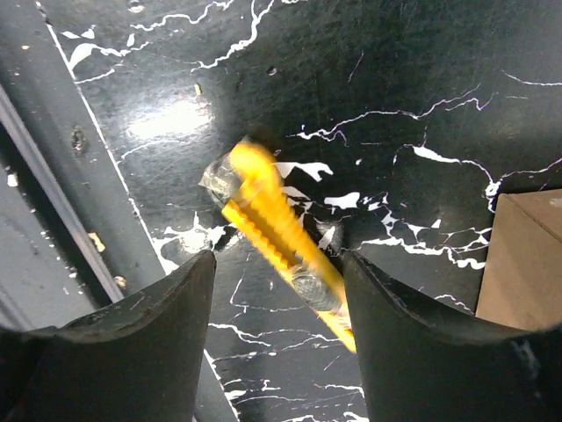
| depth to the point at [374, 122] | 12.8 cm |
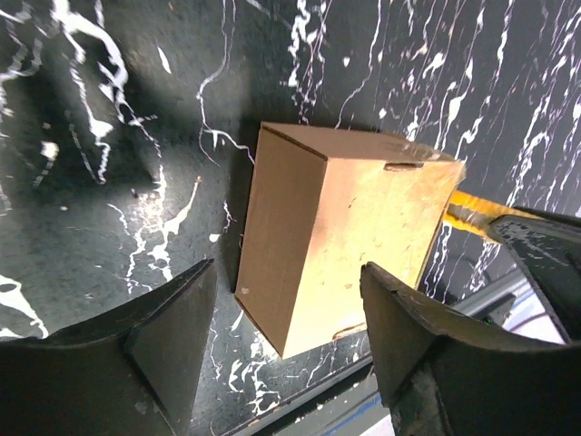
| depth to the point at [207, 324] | 13.4 cm |
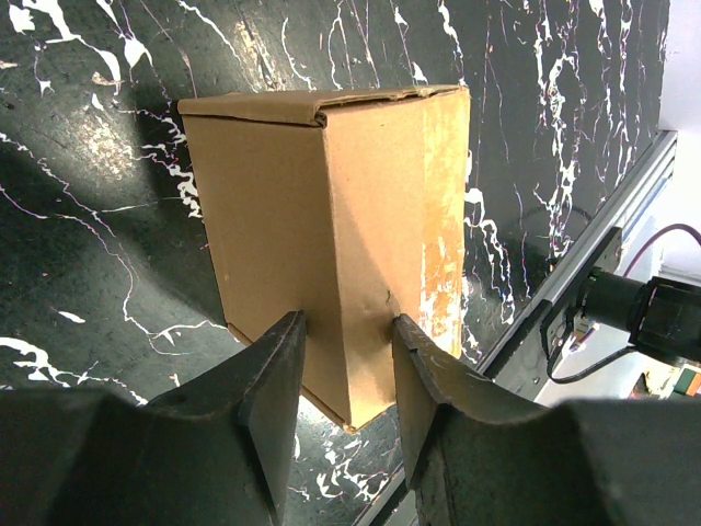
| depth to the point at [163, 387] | 20.9 cm |
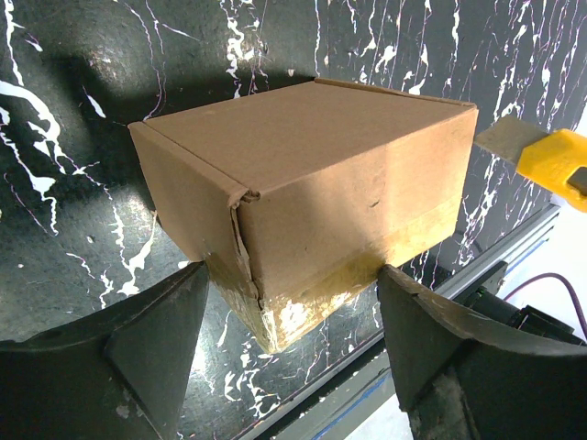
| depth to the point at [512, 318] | 49.1 cm |
